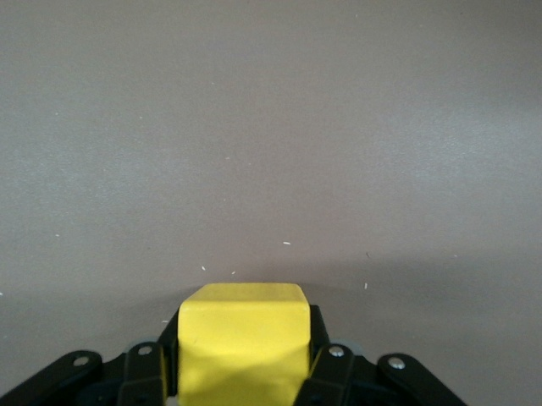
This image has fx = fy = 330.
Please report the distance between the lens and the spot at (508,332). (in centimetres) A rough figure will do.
18

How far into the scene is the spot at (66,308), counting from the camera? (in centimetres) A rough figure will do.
17

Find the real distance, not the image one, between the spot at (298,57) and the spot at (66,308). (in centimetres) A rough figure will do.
19

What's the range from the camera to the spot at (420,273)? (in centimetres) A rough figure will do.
18

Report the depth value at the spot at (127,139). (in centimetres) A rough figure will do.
18

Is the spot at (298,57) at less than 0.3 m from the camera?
Yes

